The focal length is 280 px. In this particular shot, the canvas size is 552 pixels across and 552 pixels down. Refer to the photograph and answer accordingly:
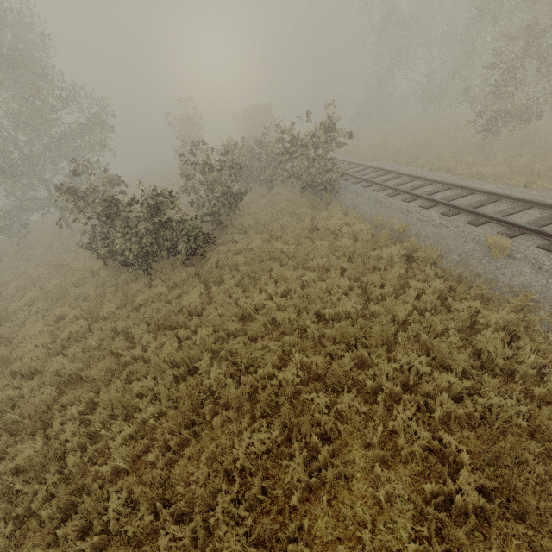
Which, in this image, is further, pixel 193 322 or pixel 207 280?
pixel 207 280

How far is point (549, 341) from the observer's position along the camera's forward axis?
5.23m

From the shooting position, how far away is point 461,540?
10.9 ft

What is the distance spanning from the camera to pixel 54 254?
54.5 feet

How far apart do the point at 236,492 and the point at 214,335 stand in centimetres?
362

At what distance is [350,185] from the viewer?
14578mm

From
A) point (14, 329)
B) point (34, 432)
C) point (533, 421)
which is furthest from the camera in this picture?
point (14, 329)

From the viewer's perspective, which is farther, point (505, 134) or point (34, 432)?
point (505, 134)

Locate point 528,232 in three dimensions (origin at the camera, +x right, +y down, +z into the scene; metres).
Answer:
(6.67, -1.15, 7.30)

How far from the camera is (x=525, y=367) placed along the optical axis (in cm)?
477

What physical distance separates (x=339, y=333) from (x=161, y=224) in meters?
7.40

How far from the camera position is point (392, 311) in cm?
664

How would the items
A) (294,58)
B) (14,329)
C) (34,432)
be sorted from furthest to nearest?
1. (294,58)
2. (14,329)
3. (34,432)

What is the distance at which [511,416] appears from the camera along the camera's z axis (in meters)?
4.47

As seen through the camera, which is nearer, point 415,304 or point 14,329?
point 415,304

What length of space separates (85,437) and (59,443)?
1.43ft

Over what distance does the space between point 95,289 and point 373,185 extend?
13.4 metres

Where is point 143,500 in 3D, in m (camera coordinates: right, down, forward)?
(-2.01, 3.41, 4.19)

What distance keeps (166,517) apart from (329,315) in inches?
199

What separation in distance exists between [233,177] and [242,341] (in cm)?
781

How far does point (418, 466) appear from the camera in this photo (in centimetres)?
418

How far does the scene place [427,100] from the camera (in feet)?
87.0

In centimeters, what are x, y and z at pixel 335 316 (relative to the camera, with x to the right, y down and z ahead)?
(155, 105, 722)
